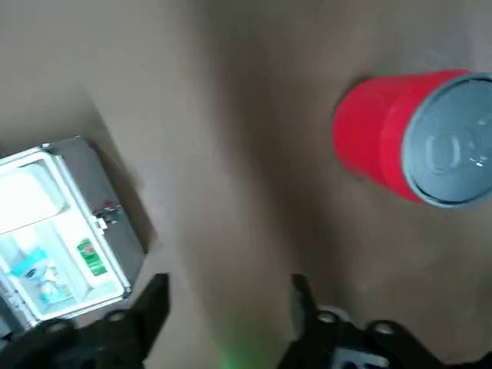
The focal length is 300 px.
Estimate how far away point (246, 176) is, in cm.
55.0
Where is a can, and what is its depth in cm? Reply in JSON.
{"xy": [384, 145], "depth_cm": 37.9}
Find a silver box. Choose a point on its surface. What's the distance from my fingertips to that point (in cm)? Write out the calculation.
Where the fingertips would meet: at (231, 285), depth ≈ 15.6 cm
Silver box: at (58, 231), depth ≈ 44.3 cm
Ahead = object depth - fingertip depth = 44.3 - 15.6 = 28.7 cm
Right of the fingertips ≈ -27.5 cm
Down from the fingertips ≈ 1.3 cm
Straight-line distance = √(ahead² + right² + down²) = √(28.7² + (-27.5)² + 1.3²) = 39.8 cm
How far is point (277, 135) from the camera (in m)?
0.535
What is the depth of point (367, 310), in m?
0.671
